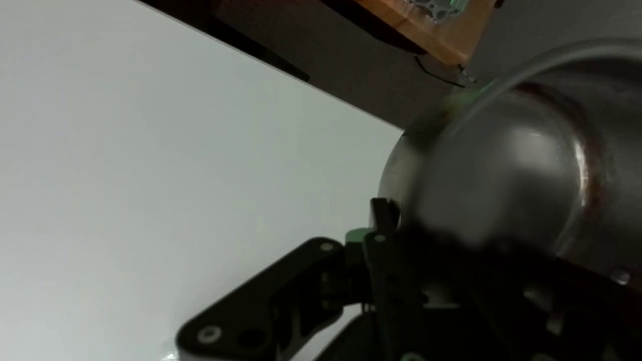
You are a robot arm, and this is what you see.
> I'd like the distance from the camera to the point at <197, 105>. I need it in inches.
11.8 in
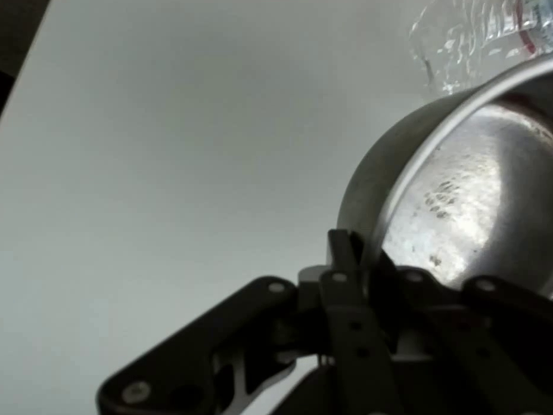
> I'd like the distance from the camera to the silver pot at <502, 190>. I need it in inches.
8.1 in
